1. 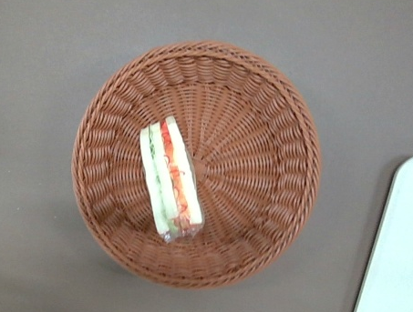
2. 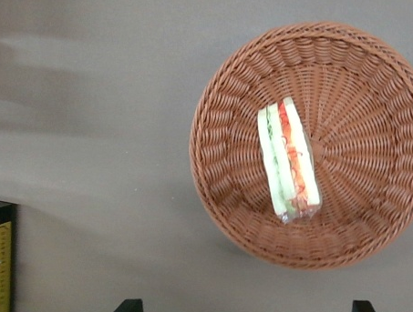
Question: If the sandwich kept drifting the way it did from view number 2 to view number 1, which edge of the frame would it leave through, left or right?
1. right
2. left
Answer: 2

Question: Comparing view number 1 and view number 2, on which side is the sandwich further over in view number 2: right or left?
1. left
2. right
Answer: 2

